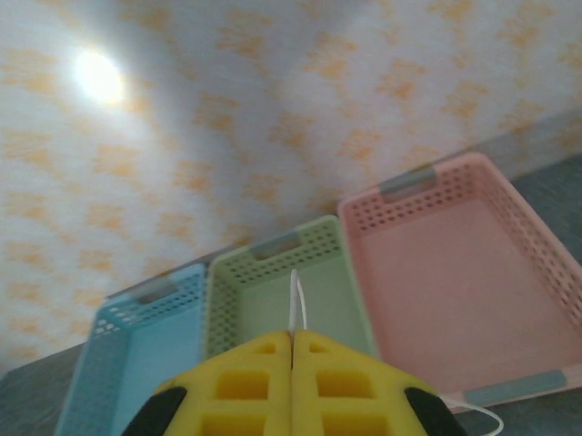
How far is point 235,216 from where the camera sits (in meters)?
0.522

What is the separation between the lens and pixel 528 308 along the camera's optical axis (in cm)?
40.2

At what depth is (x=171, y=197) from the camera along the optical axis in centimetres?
48.5

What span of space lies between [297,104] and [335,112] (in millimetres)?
47

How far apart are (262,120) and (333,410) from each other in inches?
15.79

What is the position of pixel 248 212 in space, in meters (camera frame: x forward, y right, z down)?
(0.520, -0.067, -0.004)

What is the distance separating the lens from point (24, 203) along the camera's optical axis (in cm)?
45.9

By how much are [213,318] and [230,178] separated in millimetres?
194

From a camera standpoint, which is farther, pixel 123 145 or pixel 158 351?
pixel 158 351

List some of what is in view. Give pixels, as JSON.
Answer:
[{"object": "whitish cable", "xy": [293, 303]}]

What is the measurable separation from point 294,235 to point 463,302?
0.240 meters

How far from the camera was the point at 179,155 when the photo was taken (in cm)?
44.4

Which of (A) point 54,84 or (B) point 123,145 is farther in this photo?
(B) point 123,145

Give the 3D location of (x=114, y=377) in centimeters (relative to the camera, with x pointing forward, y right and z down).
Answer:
(55.2, -28.3, 25.5)

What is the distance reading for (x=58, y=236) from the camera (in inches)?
19.77

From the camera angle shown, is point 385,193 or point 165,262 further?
point 165,262

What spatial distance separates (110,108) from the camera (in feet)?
1.293

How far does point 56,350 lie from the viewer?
0.679m
